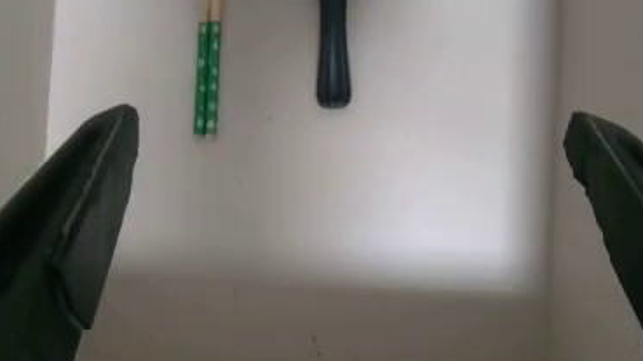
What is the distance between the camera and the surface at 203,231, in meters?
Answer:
Roughly 0.381 meters
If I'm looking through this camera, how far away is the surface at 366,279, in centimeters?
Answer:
Roughly 38.4 centimeters
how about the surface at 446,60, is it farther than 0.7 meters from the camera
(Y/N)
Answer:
N
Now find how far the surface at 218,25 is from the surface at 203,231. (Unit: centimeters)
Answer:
Roughly 13.7 centimeters
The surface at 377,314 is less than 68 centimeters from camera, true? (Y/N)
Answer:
Y
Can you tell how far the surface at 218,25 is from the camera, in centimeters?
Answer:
Roughly 37.3 centimeters
